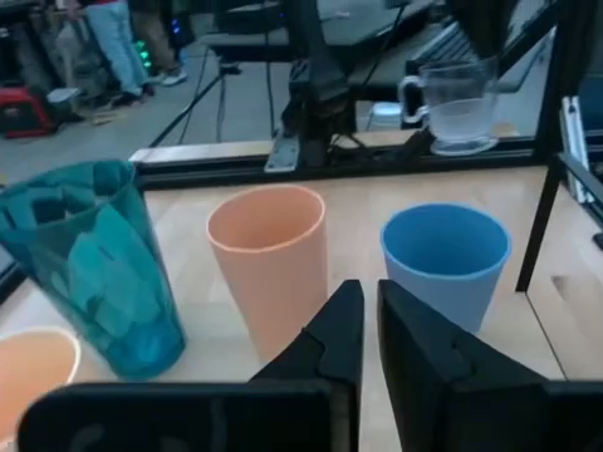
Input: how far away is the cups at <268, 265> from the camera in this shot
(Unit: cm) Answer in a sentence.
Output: The cups at <268, 265> appears at a camera distance of 24.4cm.
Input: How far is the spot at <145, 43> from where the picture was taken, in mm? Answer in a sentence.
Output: Seen from the camera, the spot at <145, 43> lies at a depth of 4400mm.
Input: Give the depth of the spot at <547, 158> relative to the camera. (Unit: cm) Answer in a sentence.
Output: The z-distance from the camera to the spot at <547, 158> is 61.2cm.
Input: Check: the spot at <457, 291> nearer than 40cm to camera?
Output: Yep.
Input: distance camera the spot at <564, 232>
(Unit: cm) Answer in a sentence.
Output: The spot at <564, 232> sits 47.6cm from the camera.
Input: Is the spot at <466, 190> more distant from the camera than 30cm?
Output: Yep.
